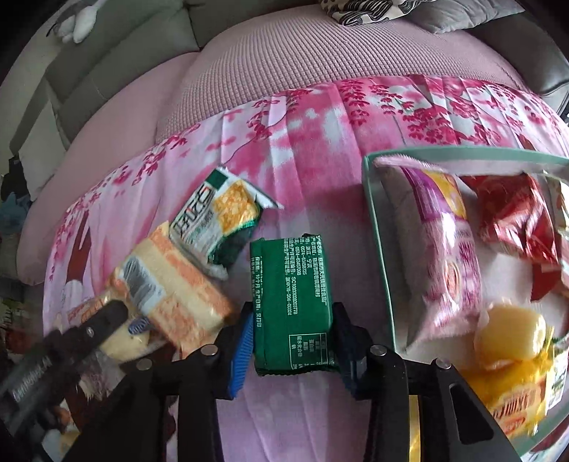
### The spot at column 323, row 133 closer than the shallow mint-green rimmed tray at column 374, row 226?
Nope.

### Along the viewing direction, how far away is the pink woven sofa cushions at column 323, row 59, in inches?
8.9 in.

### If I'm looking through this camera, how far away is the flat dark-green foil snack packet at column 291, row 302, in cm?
10.3 cm.

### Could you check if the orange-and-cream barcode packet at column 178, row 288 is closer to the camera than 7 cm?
Nope.

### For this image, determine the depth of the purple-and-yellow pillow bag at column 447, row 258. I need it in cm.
8.2 cm.

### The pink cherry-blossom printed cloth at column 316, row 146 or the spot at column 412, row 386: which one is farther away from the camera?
The pink cherry-blossom printed cloth at column 316, row 146.

